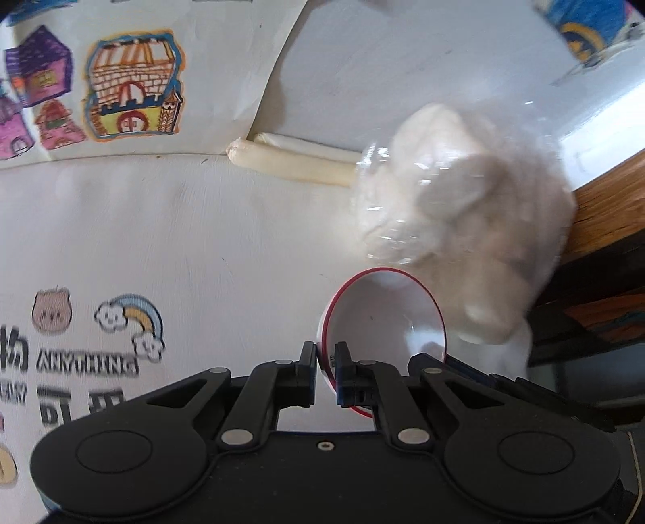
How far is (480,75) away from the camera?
18.2 cm

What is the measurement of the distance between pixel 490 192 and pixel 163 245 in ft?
0.733

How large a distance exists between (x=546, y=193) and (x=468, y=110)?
3.20 inches

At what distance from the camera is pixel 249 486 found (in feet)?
0.148

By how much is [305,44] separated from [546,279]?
27.5 cm

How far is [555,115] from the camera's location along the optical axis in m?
0.219

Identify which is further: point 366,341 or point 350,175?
point 350,175

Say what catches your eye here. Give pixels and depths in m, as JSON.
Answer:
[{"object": "white table", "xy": [182, 241], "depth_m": 0.206}]

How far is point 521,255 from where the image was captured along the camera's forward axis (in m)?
0.176

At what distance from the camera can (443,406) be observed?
2.89 inches

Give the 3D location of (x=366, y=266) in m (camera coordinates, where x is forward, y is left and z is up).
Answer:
(0.260, -0.035, 0.010)

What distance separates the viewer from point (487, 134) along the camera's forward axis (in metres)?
0.150

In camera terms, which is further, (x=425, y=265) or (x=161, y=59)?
(x=425, y=265)

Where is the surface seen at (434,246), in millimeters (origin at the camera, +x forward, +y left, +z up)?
(225, -85, 24)

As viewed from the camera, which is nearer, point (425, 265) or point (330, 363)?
point (330, 363)

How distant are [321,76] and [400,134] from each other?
7.2cm

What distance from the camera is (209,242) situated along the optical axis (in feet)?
0.701

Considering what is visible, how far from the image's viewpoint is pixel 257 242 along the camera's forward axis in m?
0.229
